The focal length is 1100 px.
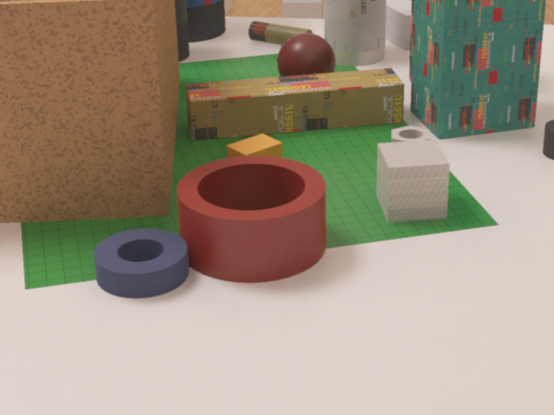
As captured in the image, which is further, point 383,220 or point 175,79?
point 175,79

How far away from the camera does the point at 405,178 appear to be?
31.74 inches

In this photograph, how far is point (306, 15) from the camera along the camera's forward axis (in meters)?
2.603

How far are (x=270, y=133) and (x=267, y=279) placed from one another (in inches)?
10.09

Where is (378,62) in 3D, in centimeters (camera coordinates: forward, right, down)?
(114.0, 10.5, -15.0)

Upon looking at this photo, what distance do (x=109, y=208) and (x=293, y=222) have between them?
0.557 ft

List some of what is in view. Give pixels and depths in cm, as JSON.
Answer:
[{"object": "ball", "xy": [305, 55], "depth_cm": 103.1}, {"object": "battery", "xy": [273, 32], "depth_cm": 118.8}]

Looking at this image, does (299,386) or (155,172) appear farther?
(155,172)

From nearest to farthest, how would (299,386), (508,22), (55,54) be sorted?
(299,386) < (55,54) < (508,22)

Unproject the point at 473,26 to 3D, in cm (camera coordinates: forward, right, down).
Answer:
(91.7, 16.4, -15.1)

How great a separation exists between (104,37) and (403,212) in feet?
0.829

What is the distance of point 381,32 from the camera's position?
1.127m

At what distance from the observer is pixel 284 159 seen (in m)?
0.811

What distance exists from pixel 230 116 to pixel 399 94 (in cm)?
15.2

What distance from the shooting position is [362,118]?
0.984 meters

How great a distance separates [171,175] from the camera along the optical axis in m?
0.899

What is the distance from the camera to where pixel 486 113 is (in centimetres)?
95.7

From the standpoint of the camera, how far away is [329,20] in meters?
1.124
